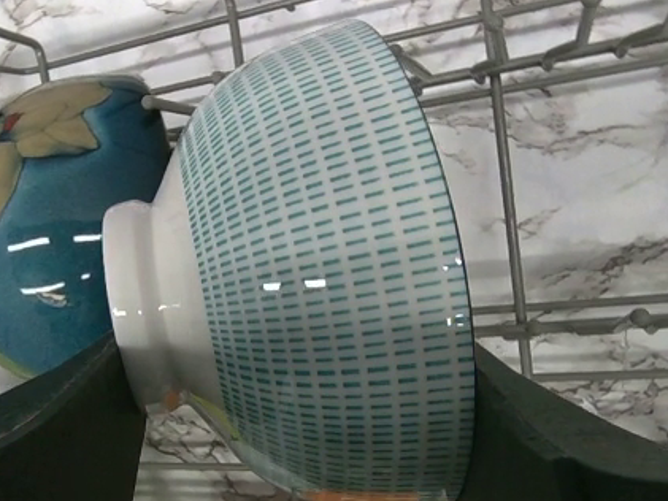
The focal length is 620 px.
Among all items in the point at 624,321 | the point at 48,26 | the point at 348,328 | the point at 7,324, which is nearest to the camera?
the point at 348,328

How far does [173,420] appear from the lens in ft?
1.146

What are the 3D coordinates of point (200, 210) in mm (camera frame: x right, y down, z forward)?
(-24, -7, 112)

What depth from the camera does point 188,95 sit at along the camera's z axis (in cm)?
33.4

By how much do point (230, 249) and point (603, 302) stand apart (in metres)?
0.217

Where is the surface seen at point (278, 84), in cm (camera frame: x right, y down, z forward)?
(-1.0, -3.0, 11.3)

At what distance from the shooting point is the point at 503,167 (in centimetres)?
28.0

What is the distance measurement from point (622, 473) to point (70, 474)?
0.077m

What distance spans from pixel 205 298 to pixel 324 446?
33mm

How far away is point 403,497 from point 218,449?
249mm

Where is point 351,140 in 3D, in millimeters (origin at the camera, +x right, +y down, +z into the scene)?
(3, -18, 103)

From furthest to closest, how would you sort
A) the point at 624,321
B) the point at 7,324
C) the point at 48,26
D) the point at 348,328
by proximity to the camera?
the point at 48,26, the point at 624,321, the point at 7,324, the point at 348,328

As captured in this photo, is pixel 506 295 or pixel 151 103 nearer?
pixel 151 103

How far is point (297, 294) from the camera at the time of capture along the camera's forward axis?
0.101 meters

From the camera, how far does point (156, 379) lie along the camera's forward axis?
0.121 meters

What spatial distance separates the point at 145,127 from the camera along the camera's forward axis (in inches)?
7.82

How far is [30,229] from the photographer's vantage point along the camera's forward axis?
18.3 centimetres

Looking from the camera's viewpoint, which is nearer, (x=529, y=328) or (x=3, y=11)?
(x=529, y=328)

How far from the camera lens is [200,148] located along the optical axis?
118mm

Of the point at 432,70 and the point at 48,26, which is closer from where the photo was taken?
the point at 432,70

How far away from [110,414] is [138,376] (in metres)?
0.013

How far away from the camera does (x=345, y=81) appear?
0.356ft

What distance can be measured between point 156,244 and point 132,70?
26.1 centimetres
